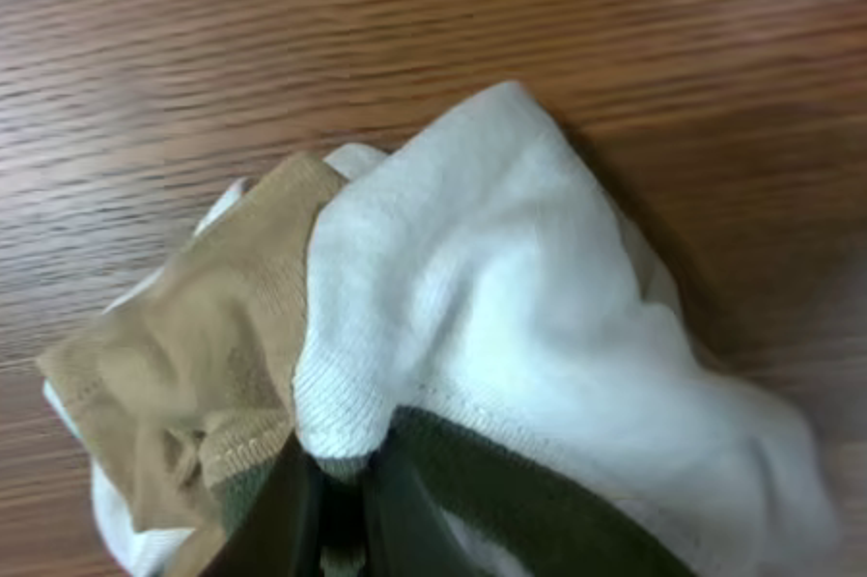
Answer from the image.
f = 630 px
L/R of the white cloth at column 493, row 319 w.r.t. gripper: Right.
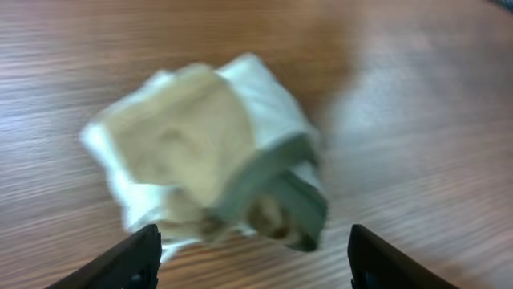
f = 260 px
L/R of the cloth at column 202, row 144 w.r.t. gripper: Left.
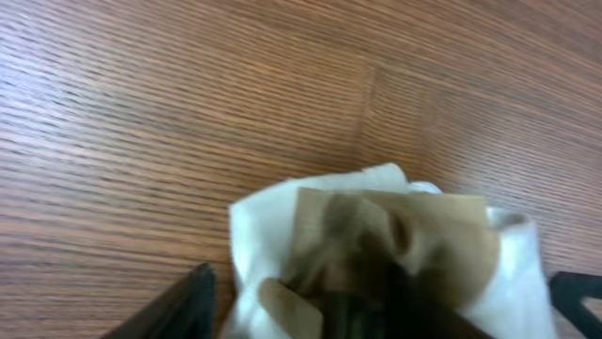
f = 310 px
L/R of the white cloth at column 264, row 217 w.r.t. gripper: Left.
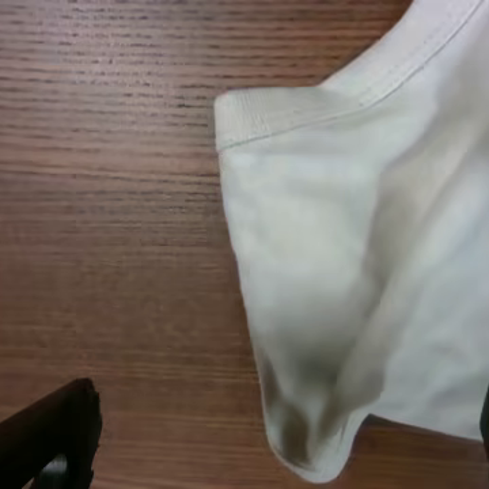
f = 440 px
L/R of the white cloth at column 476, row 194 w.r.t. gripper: Right.
